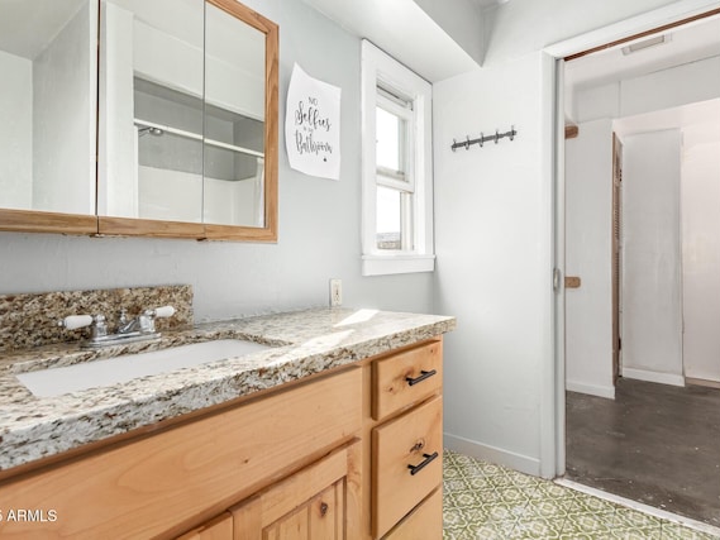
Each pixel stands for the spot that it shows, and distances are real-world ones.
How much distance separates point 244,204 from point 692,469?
8.19 ft

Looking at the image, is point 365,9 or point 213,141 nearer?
point 213,141

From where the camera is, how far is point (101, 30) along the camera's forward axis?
1.06 meters

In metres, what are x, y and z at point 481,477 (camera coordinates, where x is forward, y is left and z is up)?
(2.06, -0.60, -1.03)

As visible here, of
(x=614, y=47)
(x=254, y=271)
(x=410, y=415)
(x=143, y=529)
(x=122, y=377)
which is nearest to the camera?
(x=143, y=529)

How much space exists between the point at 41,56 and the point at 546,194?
1934mm

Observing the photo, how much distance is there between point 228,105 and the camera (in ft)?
4.43

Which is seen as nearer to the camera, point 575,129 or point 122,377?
point 122,377

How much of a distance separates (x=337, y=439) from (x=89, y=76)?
1058 millimetres

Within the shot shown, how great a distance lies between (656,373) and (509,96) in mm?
2842

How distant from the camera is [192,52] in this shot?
4.15 feet

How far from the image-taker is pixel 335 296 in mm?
1802

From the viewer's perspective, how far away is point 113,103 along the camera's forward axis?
3.56 feet

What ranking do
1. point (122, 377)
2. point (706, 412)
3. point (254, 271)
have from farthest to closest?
point (706, 412) → point (254, 271) → point (122, 377)

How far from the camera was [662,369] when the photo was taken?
3.47m

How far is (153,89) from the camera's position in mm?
1177

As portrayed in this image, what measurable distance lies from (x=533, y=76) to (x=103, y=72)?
6.06 feet

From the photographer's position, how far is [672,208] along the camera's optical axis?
11.1 ft

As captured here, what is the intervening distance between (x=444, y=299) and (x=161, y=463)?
1.93m

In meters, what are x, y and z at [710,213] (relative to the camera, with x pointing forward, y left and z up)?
(3.37, -2.90, 0.47)

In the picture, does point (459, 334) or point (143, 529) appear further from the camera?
point (459, 334)

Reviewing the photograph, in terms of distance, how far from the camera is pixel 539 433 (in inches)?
80.2

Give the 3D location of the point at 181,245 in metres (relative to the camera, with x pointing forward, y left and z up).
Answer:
(1.30, 0.54, 0.07)
